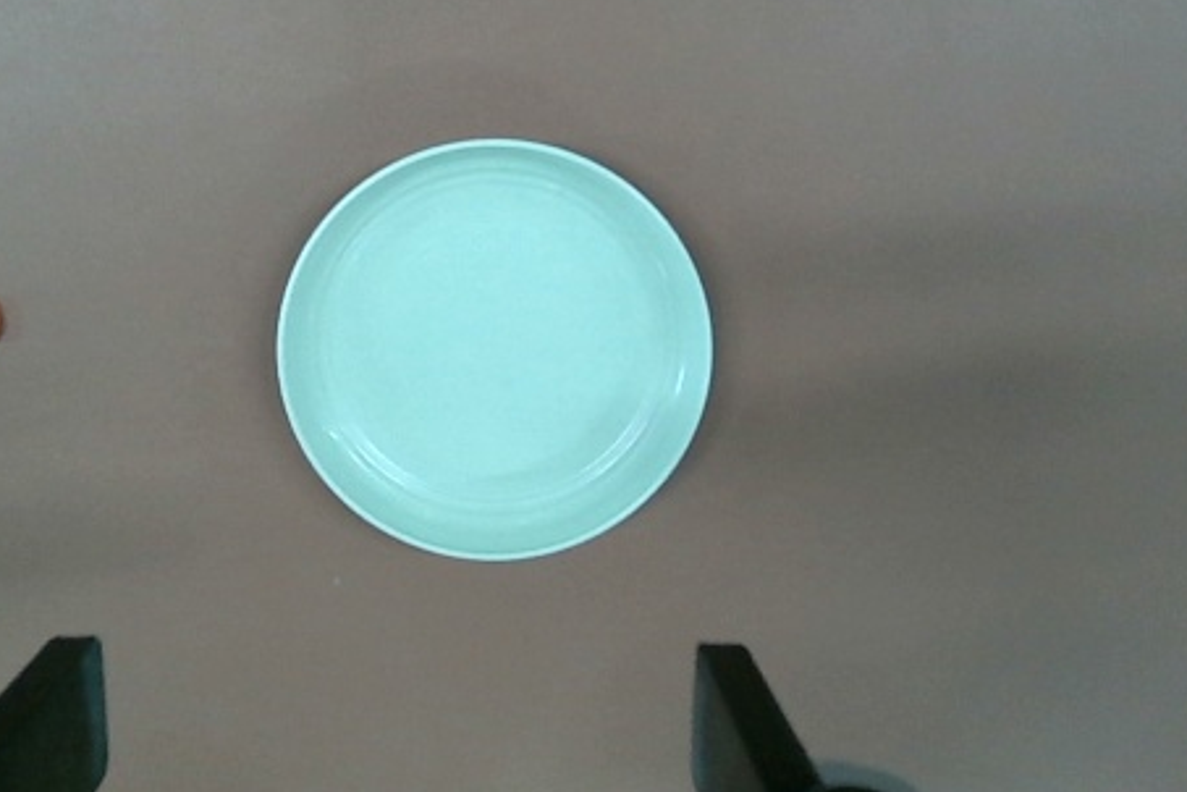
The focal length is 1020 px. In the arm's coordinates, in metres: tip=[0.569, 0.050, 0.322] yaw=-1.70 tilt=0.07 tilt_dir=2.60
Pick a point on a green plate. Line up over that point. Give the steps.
Green plate: at (496, 339)
Going straight down, the gripper lands at: (464, 304)
Error right in the picture: about 0.015 m
Error up in the picture: about -0.018 m
Picture right, in the arm's axes = (cos(yaw), sin(yaw)) = (cos(-1.70), sin(-1.70)) = (-0.129, -0.992)
Picture up, in the arm's axes = (-sin(yaw), cos(yaw)) = (0.992, -0.129)
Move = error right * picture right + error up * picture up = 0.015 * (-0.129, -0.992) + (-0.018) * (0.992, -0.129) = (-0.020, -0.013) m
Target = tip + move = (0.569, 0.050) + (-0.020, -0.013) = (0.549, 0.037) m
Distance to move = sqrt((-0.020)^2 + (-0.013)^2) = 0.024 m
Lined up to begin with (within 0.02 m)? 0.024 >= 0.02, so no
